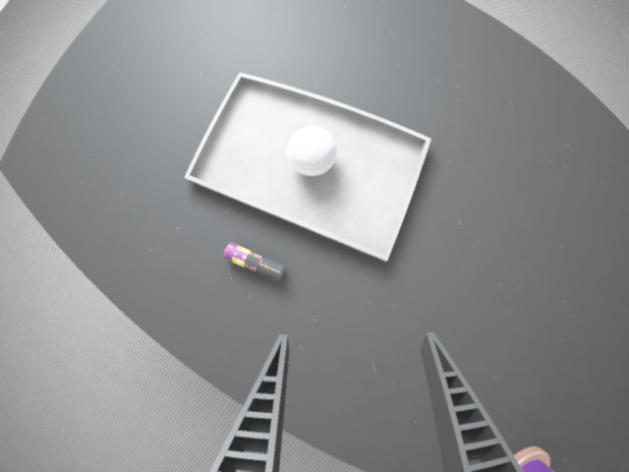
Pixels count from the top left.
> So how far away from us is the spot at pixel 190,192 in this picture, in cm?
Close to 38.7 cm.
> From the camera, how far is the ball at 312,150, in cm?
Its depth is about 32.4 cm.
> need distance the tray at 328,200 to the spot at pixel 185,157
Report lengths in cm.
Just about 20.1 cm.
